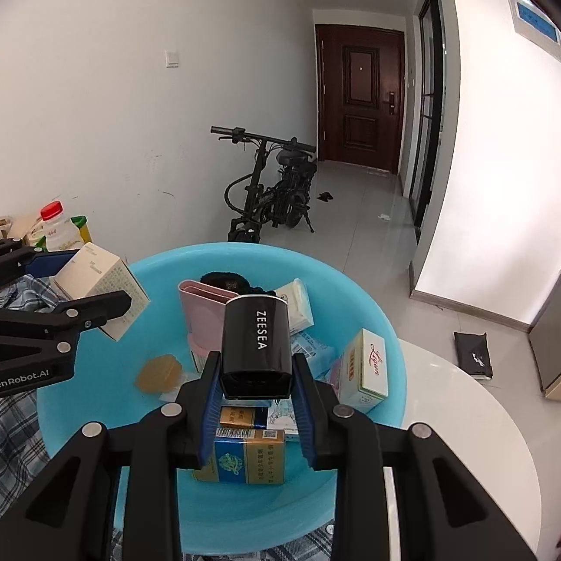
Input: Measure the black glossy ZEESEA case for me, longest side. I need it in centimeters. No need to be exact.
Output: 5
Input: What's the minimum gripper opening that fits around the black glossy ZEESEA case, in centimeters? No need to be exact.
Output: 3
